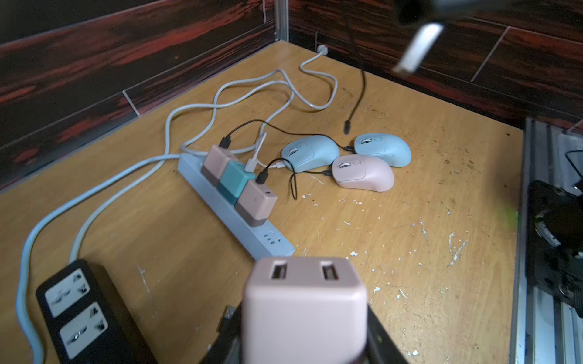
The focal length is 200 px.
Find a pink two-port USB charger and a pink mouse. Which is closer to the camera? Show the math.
Pink two-port USB charger: pixel (304, 302), depth ≈ 6.1 cm
Pink mouse: pixel (363, 173), depth ≈ 32.7 cm
Comparison: 6.1 < 32.7
Closer: pink two-port USB charger
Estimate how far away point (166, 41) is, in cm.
43.9
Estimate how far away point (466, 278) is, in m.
0.276
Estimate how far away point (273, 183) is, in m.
0.349
